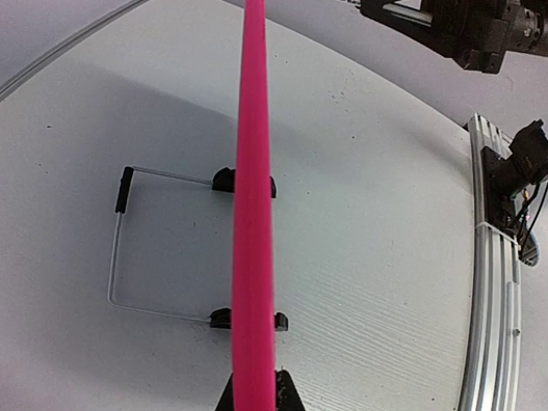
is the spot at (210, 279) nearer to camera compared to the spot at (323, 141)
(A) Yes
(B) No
A
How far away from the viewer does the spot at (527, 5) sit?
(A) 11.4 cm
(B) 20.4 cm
B
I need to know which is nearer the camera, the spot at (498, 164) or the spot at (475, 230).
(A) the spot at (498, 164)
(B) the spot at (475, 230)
B
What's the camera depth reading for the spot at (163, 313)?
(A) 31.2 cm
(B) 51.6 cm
A
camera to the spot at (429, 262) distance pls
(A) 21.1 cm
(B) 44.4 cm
B
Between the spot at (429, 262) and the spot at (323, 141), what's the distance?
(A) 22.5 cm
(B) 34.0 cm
A
